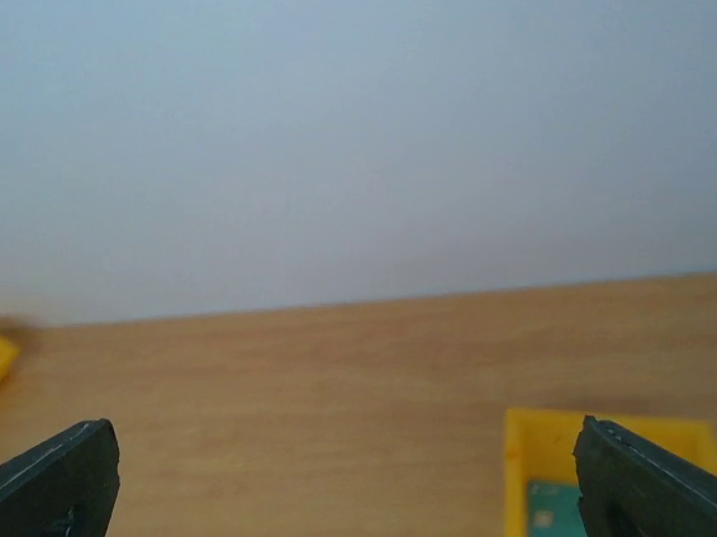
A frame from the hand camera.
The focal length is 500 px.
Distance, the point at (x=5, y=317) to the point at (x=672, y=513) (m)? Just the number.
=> 0.782
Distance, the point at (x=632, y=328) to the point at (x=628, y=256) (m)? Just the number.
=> 0.078
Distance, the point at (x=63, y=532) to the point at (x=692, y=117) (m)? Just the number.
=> 0.493
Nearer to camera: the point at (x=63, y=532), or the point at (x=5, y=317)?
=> point at (x=63, y=532)
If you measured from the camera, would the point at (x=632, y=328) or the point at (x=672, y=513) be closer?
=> point at (x=672, y=513)
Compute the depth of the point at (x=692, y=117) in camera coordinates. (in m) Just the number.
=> 0.413
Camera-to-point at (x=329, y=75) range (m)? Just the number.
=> 0.415
